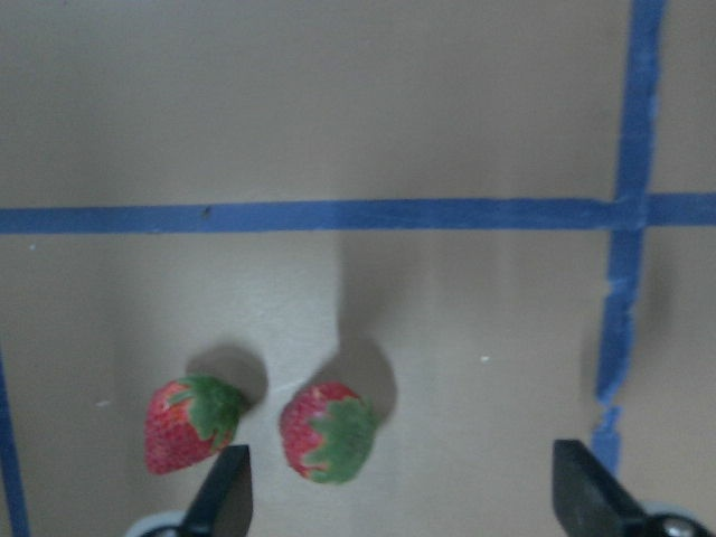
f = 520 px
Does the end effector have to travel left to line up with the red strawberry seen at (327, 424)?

yes

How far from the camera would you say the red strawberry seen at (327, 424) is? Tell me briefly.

The red strawberry seen at (327, 424) sits about 16.2 centimeters away.

